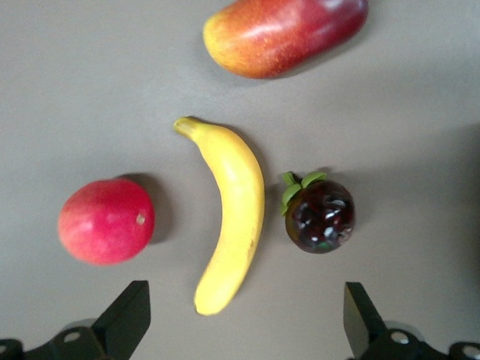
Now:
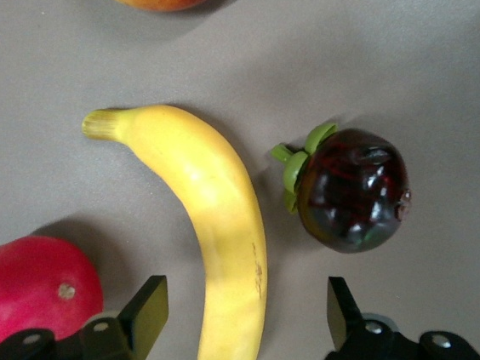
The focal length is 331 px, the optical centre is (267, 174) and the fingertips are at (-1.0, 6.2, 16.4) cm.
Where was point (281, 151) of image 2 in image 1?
[288, 177]
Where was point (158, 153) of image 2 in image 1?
[215, 159]
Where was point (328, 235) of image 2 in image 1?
[296, 237]
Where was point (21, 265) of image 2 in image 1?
[121, 197]
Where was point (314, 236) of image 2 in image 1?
[289, 235]
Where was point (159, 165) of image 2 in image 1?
[213, 165]
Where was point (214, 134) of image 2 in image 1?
[251, 157]
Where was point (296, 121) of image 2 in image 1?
[305, 161]
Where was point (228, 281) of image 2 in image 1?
[231, 244]
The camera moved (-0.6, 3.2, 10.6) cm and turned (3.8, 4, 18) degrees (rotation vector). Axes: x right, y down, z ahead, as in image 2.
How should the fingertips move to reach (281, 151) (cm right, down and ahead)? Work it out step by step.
Same point in image 1: (288, 177)
Lens distortion: small
Without the rotation = (288, 177) rotated by (-3.8, -4, -18) degrees = (269, 196)
Parallax in y = 196 - 151 = 45 px
Pixels from centre = 196 - 174 = 22 px
Depth = (focal length × move down - pixels from centre × move ahead) / parallax = (331 × 3.2 - 22 × 10.6) / 45 = (1059.2 - 233.2) / 45 = 826 / 45 = 18.4 cm
Right of the camera = (x - centre x) × depth / focal length = (281 - 267) × 18.4 / 331 = 0.8 cm
Down from the camera = (y - centre y) × depth / focal length = (151 - 174) × 18.4 / 331 = -1.3 cm
From the fingertips = (right, down, depth) - fingertips = (0.8, -1.3, 18.4) - (-1.0, 6.2, 16.4) = (1.8, -7.5, 2.0) cm
If I closed now, would that point be between the fingertips? no
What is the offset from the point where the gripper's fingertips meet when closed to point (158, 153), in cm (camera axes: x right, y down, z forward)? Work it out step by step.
Same point in image 1: (215, 159)
Lens distortion: small
Without the rotation = (215, 159) rotated by (-3.8, -4, -18) degrees = (193, 201)
Parallax in y = 201 - 153 = 48 px
Pixels from centre = 201 - 174 = 27 px
Depth = (focal length × move down - pixels from centre × move ahead) / parallax = (331 × 3.2 - 27 × 10.6) / 48 = (1059.2 - 286.2) / 48 = 773 / 48 = 16.1 cm
Right of the camera = (x - centre x) × depth / focal length = (158 - 267) × 16.1 / 331 = -5.3 cm
Down from the camera = (y - centre y) × depth / focal length = (153 - 174) × 16.1 / 331 = -1.0 cm
From the fingertips = (right, down, depth) - fingertips = (-5.3, -1.0, 16.1) - (-1.0, 6.2, 16.4) = (-4.3, -7.2, -0.3) cm
If I closed now, would that point be between the fingertips? no
